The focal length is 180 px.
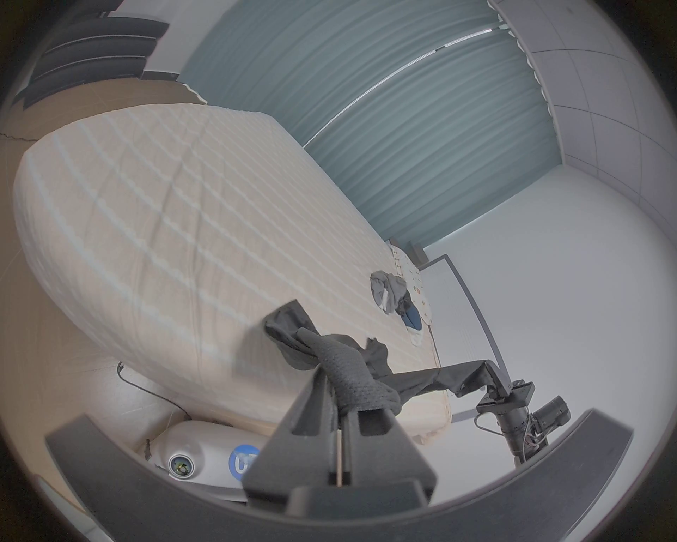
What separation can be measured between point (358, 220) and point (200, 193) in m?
1.106

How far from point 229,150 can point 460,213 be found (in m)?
2.147

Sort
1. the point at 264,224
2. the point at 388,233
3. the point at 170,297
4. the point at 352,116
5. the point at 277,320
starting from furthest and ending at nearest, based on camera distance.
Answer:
the point at 388,233 → the point at 352,116 → the point at 264,224 → the point at 277,320 → the point at 170,297

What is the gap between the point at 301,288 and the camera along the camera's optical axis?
481mm

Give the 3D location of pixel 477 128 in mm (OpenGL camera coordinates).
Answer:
(1297, 1319, -1152)

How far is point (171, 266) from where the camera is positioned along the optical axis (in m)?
0.238

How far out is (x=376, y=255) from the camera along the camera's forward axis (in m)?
1.211

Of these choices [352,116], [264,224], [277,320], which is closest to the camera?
[277,320]

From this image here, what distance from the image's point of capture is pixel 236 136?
56.9 cm

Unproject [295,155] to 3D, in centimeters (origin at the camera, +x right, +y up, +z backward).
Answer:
(-25.3, 69.8, -98.6)

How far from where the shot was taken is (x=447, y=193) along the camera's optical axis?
161.8 centimetres

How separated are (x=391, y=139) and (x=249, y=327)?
176.5 centimetres

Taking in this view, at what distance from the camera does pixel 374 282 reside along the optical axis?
35.34 inches

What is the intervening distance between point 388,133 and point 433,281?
1424mm

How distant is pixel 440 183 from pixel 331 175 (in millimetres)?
1084

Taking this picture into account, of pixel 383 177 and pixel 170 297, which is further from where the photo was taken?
pixel 383 177

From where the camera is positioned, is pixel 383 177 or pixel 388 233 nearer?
pixel 383 177

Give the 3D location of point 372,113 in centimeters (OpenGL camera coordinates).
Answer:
(29.7, 132.3, -123.5)

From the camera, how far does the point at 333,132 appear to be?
4.477ft

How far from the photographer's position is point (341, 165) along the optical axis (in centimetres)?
155.8

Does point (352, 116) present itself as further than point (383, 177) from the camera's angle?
No

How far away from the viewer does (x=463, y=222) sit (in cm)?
180.8

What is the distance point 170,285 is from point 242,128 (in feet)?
2.574
